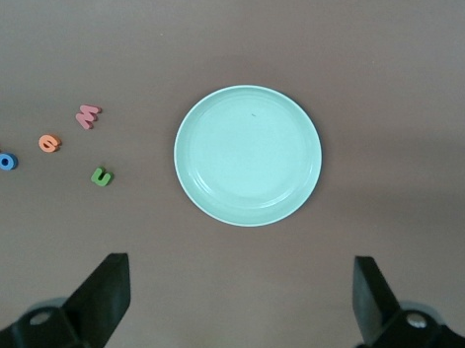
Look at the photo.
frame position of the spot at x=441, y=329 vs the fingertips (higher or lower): lower
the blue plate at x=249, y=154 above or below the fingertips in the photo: above
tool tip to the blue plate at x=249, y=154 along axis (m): 0.370
